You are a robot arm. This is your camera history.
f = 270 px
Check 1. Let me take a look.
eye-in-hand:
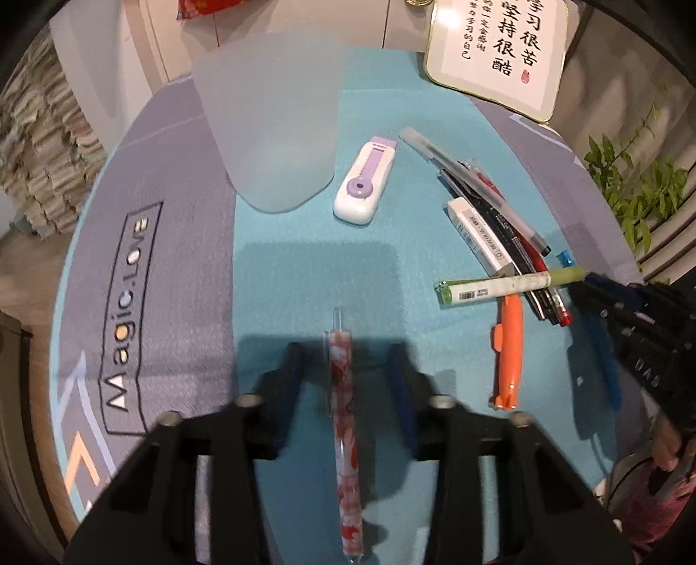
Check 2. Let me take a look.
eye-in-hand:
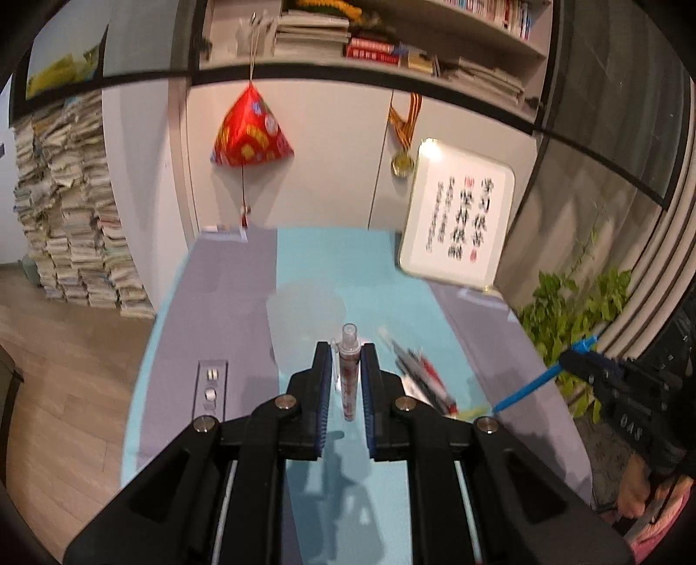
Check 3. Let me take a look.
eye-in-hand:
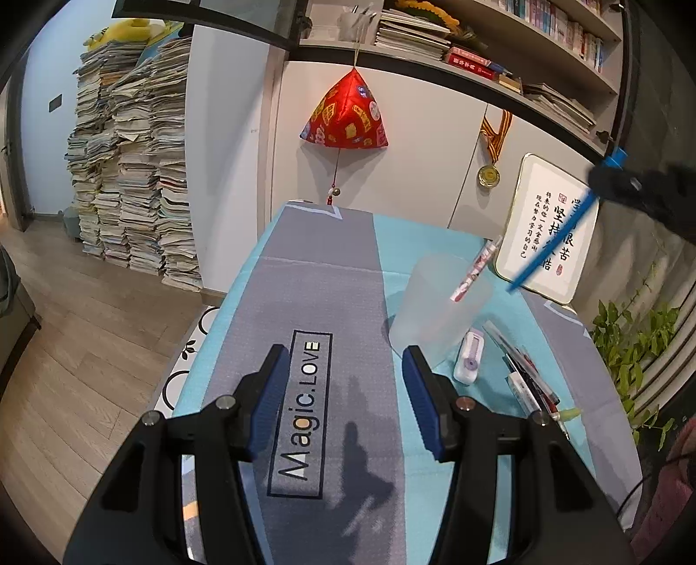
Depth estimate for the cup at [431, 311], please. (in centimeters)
Around 21.2cm.
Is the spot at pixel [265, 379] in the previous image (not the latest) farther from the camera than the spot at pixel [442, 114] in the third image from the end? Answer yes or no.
Yes.
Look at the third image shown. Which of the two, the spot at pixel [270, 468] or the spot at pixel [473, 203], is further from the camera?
The spot at pixel [473, 203].
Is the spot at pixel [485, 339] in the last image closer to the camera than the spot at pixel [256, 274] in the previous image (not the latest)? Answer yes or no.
Yes.
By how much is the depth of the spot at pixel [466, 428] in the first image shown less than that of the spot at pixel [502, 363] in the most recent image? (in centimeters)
20.8cm.
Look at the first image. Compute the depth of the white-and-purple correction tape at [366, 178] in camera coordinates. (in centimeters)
Around 15.1cm.
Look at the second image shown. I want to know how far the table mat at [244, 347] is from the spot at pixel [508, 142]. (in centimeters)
Around 87.4cm.
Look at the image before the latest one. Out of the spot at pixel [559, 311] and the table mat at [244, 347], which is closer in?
The table mat at [244, 347].
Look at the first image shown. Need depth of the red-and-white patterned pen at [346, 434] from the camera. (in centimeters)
Around 10.6cm.
